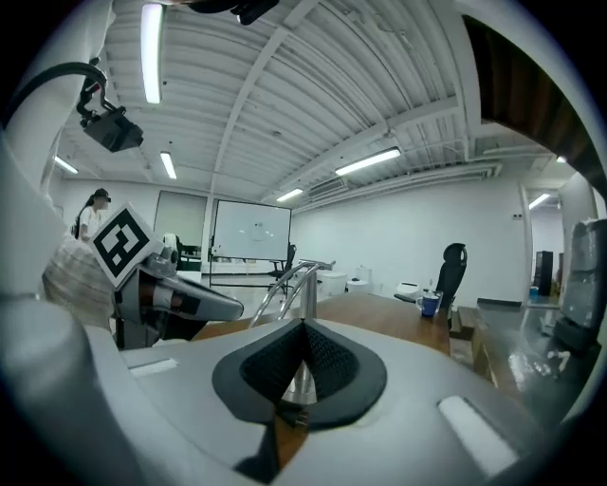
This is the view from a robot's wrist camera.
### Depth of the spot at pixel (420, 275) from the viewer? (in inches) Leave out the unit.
83.2

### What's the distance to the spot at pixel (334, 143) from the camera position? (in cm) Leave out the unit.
204.7

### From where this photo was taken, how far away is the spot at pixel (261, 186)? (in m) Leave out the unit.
3.758

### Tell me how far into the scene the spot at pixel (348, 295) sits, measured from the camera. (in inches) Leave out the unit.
34.1

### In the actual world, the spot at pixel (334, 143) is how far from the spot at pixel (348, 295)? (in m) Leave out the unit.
2.322

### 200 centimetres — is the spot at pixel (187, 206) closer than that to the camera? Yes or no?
no

